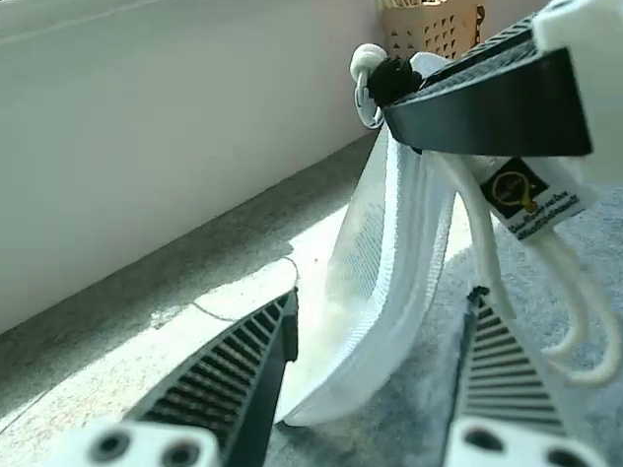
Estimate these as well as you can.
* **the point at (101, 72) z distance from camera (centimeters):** 42.8
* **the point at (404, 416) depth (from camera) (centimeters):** 27.0
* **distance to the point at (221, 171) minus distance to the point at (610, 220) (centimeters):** 16.6
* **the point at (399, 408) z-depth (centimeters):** 27.5
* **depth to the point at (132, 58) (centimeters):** 44.1
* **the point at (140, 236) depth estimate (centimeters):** 50.2
